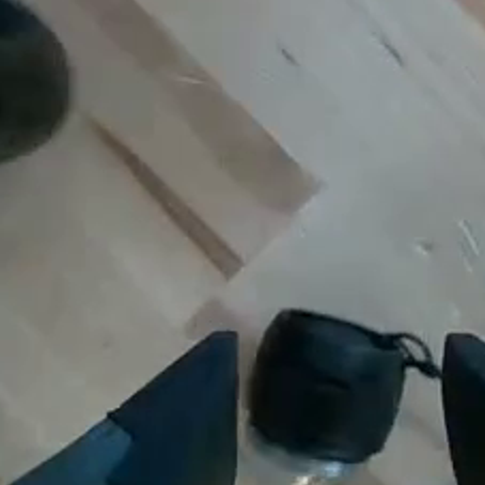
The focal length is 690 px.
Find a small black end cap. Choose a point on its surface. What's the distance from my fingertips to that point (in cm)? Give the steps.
Where the fingertips would meet: pixel (357, 365), depth ≈ 10.9 cm
Small black end cap: pixel (325, 385), depth ≈ 12.4 cm
Ahead = object depth - fingertip depth = 12.4 - 10.9 = 1.5 cm
Right of the fingertips ≈ -0.4 cm
Down from the fingertips ≈ 0.6 cm
Straight-line distance = sqrt(ahead^2 + right^2 + down^2) = sqrt(1.5^2 + (-0.4)^2 + 0.6^2) = 1.7 cm
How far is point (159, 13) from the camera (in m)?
0.15
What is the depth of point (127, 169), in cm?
14.9
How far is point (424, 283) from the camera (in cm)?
13.6
